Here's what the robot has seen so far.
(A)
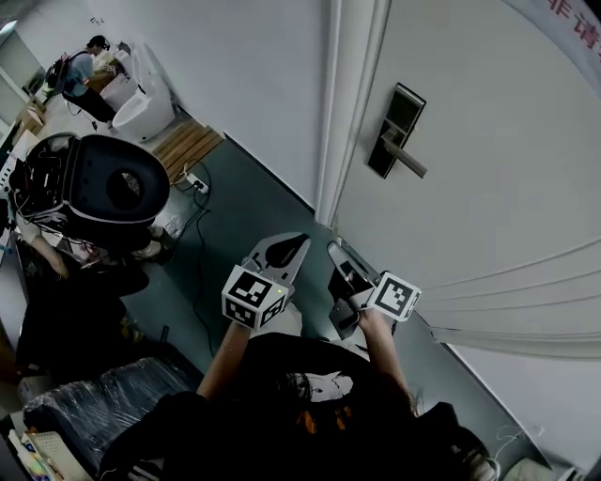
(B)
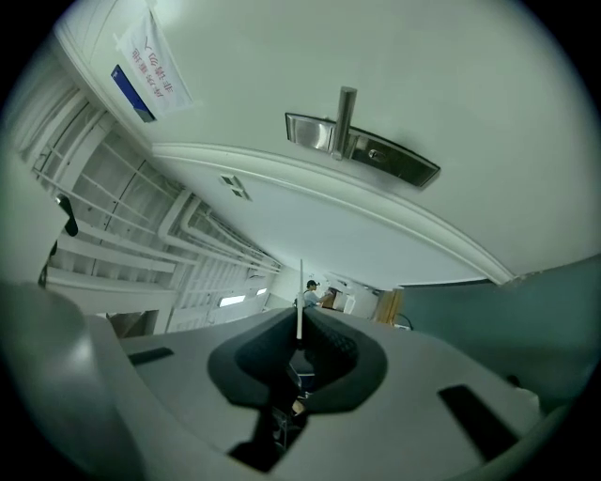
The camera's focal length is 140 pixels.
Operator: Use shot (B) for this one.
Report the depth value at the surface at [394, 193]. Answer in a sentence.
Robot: The surface at [394, 193] is at a depth of 31.7 cm.
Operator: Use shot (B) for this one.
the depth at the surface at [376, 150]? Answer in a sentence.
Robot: From the look of it, the surface at [376, 150] is 22.3 cm from the camera.
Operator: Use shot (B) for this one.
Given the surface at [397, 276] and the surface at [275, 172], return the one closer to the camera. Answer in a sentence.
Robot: Of the surface at [397, 276] and the surface at [275, 172], the lower depth value goes to the surface at [275, 172].
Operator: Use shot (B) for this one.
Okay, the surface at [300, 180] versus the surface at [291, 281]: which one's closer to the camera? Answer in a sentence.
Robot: In the depth comparison of the surface at [300, 180] and the surface at [291, 281], the closer one is the surface at [300, 180].
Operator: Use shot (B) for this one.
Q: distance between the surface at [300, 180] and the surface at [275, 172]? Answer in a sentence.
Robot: distance from the surface at [300, 180] to the surface at [275, 172] is roughly 8.2 cm
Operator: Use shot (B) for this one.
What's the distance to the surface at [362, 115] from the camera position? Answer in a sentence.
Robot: Looking through the camera, the surface at [362, 115] is about 18.1 cm away.
